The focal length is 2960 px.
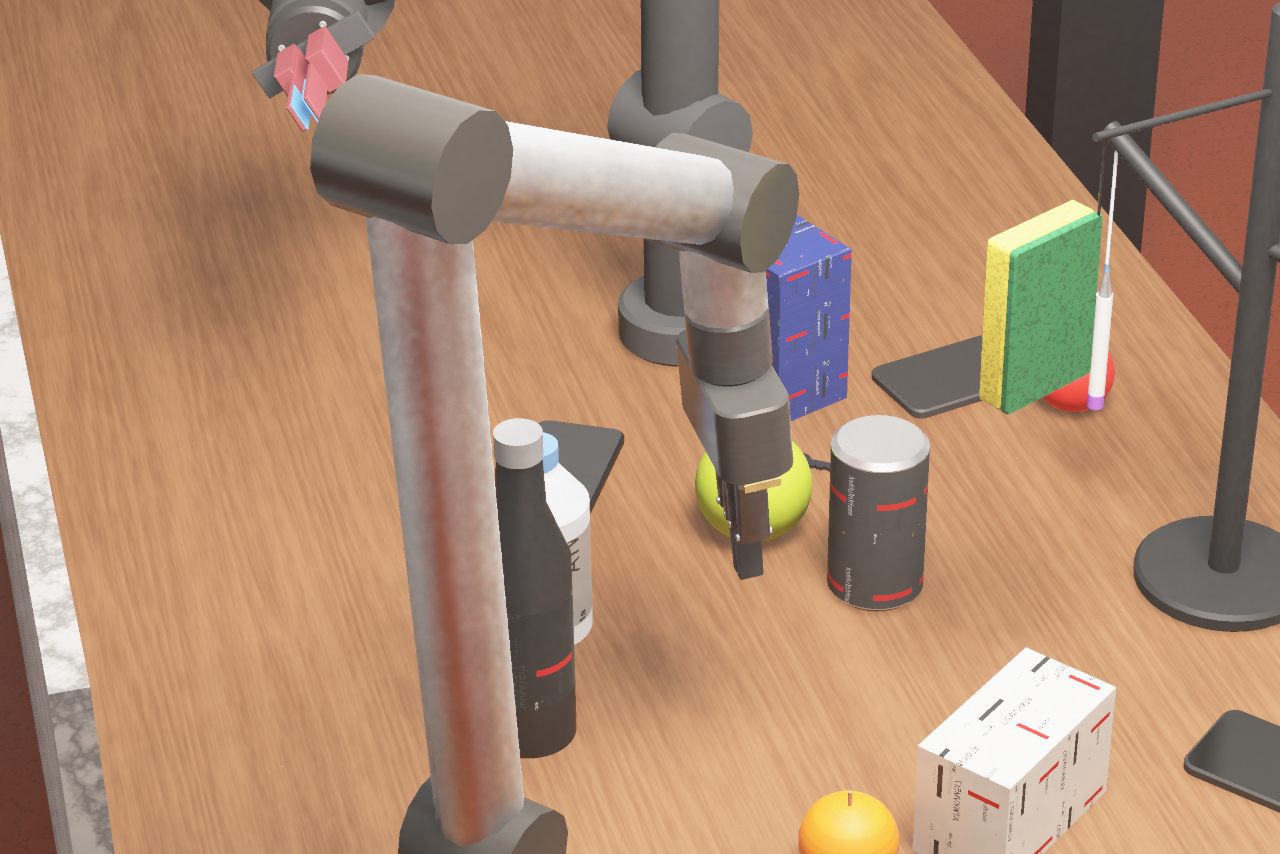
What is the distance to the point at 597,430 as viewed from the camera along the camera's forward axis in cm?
219.2

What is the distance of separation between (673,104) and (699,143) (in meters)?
0.489

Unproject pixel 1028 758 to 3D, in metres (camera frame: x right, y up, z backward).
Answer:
(0.231, -0.197, -1.755)

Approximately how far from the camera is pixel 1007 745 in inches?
69.50

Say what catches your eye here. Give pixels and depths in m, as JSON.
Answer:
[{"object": "can", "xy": [877, 512], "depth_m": 1.967}, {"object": "box", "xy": [1014, 761], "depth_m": 1.753}]

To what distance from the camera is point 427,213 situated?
4.459 ft

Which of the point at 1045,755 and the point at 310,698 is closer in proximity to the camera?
the point at 1045,755

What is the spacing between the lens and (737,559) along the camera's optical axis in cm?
183.7

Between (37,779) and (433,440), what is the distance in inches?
71.96

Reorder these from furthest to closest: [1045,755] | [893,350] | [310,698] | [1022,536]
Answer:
1. [893,350]
2. [1022,536]
3. [310,698]
4. [1045,755]

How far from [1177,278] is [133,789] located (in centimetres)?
241.7

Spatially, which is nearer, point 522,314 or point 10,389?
point 10,389

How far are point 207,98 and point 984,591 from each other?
0.979m

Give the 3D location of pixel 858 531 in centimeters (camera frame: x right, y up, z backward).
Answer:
(14.6, -7.0, -197.9)

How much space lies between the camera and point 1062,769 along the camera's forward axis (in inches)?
70.37

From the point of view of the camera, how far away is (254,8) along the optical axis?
282.0 centimetres

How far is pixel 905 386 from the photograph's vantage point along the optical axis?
223.7 centimetres

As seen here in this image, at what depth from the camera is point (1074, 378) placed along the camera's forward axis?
182.6cm
